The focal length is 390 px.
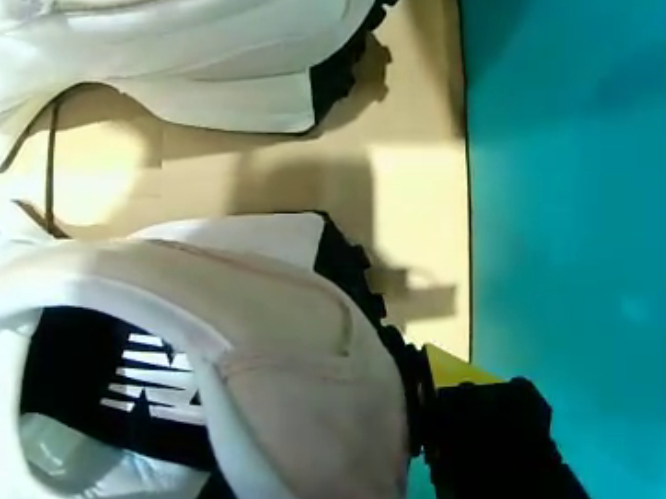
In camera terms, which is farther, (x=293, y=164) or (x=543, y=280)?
(x=293, y=164)

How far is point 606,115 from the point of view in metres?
0.083

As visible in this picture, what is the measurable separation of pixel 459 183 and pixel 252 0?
0.426 feet

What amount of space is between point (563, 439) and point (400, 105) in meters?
0.157

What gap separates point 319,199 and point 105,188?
0.103 m

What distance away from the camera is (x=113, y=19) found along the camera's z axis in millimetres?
72

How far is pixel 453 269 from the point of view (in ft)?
0.589

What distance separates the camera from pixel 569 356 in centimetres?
10.6

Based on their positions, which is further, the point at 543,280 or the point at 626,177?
the point at 543,280

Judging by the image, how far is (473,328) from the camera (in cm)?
17.7

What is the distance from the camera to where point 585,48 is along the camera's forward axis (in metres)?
0.086

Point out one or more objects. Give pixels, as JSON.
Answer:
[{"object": "shoe", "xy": [276, 393]}]

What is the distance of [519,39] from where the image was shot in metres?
0.120

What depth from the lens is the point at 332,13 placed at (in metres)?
0.094

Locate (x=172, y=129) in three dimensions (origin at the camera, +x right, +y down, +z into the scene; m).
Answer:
(-0.075, -0.051, 0.162)

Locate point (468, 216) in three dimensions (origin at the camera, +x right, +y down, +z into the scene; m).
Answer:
(0.064, -0.015, 0.178)

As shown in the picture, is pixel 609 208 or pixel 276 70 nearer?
pixel 609 208

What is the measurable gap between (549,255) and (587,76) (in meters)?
0.061
